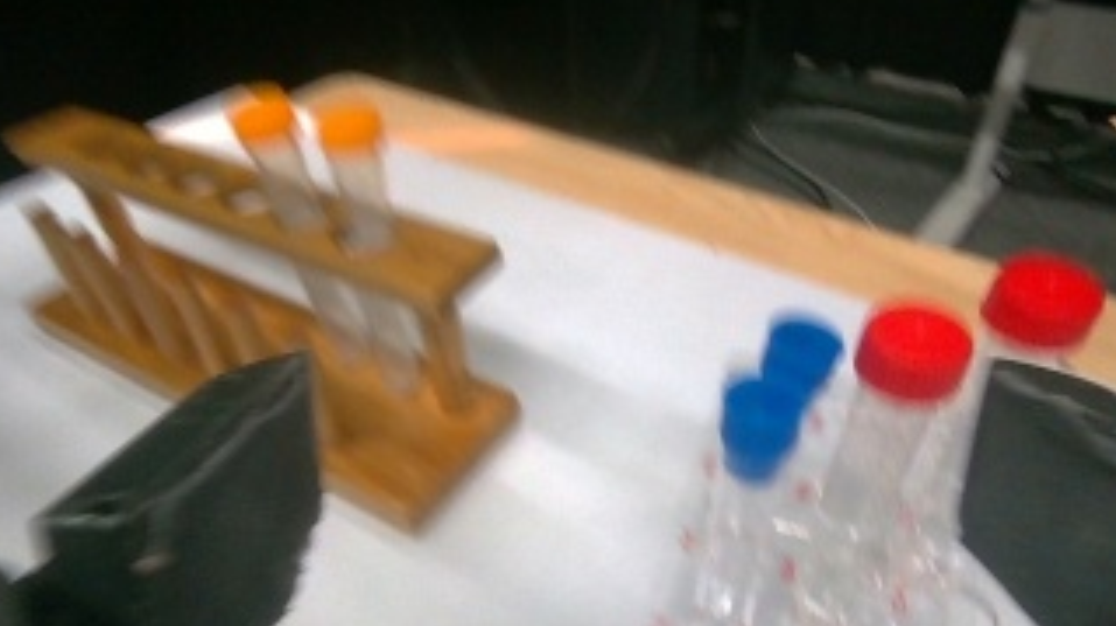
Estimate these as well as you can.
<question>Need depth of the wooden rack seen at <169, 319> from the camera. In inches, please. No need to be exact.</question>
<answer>12</answer>
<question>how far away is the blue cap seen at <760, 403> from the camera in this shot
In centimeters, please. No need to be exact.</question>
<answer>15</answer>
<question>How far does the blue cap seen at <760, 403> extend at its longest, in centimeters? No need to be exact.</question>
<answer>2</answer>
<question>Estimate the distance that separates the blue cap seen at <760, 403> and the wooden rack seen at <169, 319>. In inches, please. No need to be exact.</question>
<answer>10</answer>
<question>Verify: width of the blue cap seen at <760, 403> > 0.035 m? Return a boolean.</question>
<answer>False</answer>
